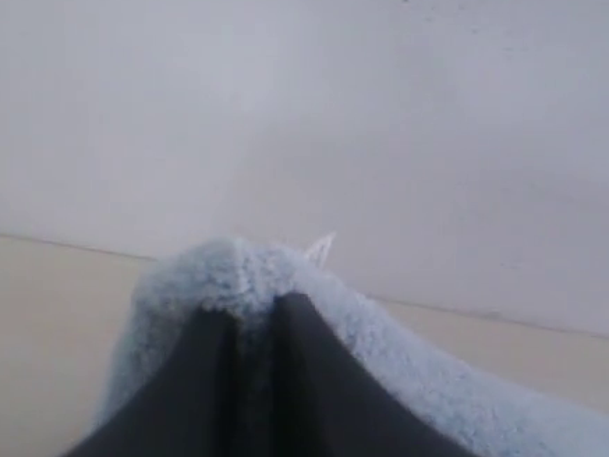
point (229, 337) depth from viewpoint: 4 in
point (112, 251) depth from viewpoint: 23 in
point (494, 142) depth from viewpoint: 22 in
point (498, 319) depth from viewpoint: 27 in
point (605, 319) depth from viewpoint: 27 in
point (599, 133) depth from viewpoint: 22 in
